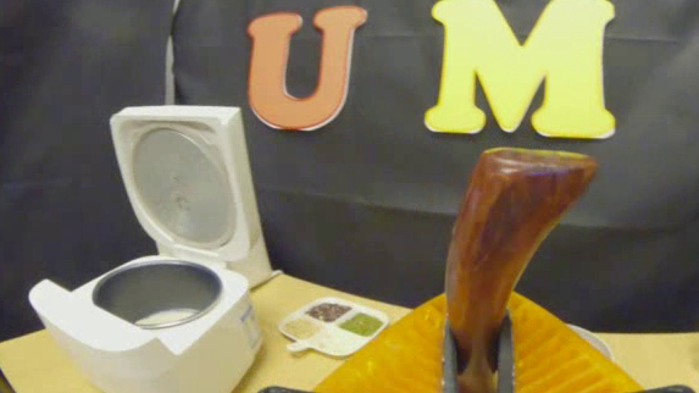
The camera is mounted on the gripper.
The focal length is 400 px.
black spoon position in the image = Not in this picture
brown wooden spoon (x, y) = (497,244)
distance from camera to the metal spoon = Not in this picture
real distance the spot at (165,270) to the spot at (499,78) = 710 millimeters
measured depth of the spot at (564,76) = 618 millimeters
